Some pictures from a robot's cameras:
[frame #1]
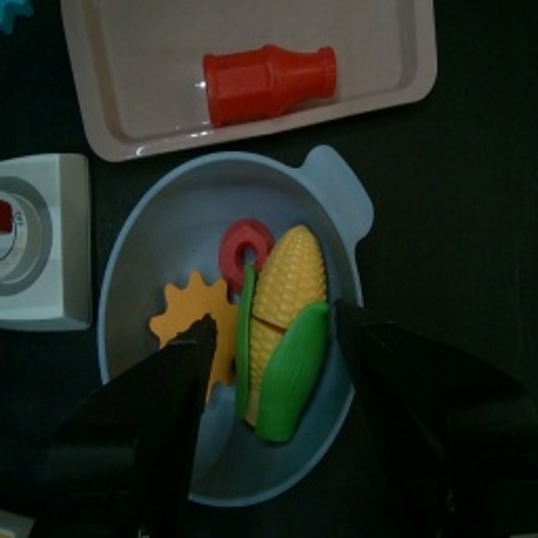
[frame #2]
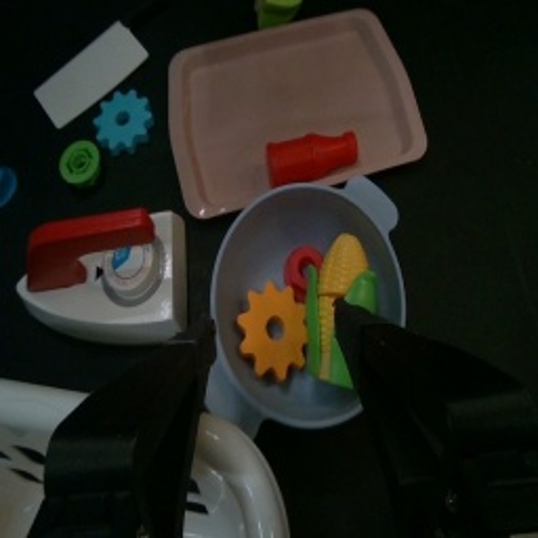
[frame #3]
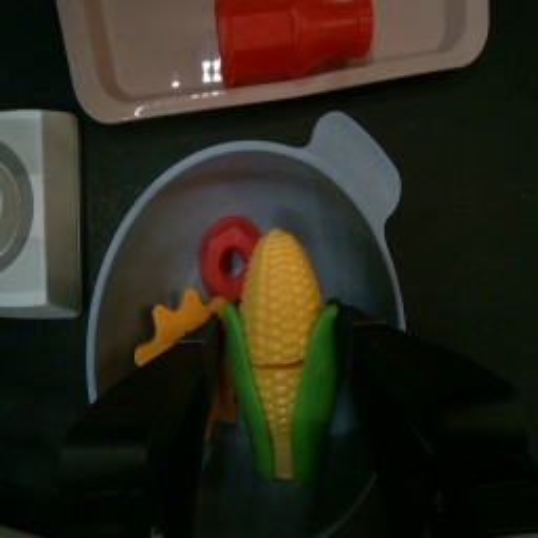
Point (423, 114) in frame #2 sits 33 cm from the camera.
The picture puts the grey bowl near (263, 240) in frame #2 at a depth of 25 cm.
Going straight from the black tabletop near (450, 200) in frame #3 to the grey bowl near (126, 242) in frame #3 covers 17 cm.
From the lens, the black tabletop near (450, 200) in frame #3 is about 19 cm away.
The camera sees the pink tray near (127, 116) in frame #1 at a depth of 21 cm.
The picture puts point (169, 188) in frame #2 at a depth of 30 cm.
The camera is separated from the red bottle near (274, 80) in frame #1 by 19 cm.
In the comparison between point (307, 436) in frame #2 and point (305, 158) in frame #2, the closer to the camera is point (307, 436) in frame #2.
